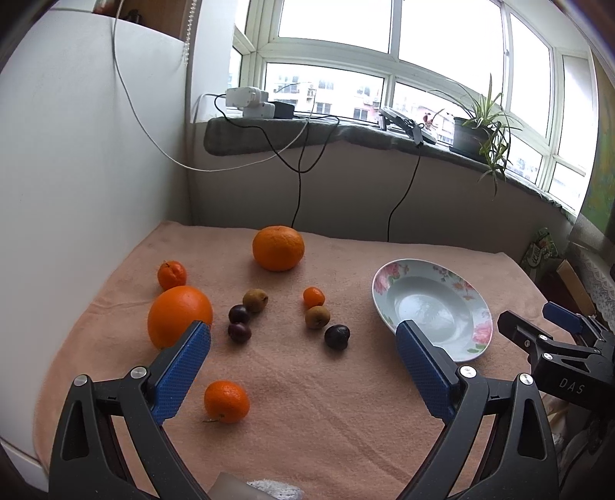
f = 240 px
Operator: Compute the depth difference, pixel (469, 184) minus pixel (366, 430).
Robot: 343 millimeters
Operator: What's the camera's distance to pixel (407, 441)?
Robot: 143 millimeters
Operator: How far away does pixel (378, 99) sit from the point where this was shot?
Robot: 1041 millimeters
